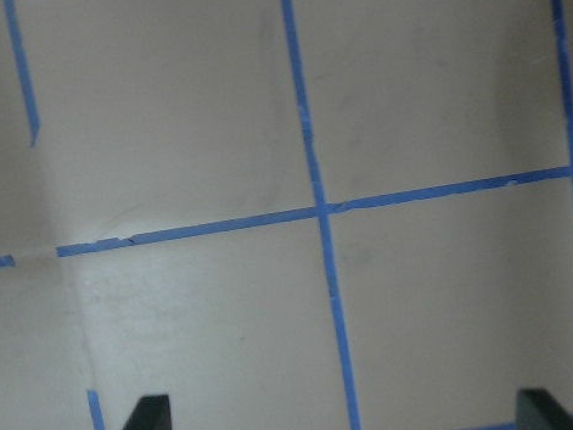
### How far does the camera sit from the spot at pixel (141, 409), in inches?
5.4 inches

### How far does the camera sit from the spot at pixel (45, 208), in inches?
20.6 inches

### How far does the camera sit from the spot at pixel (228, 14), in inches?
19.4 inches

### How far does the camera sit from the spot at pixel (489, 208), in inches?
20.3 inches

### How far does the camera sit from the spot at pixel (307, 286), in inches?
20.9 inches

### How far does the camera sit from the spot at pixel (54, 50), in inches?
19.7 inches

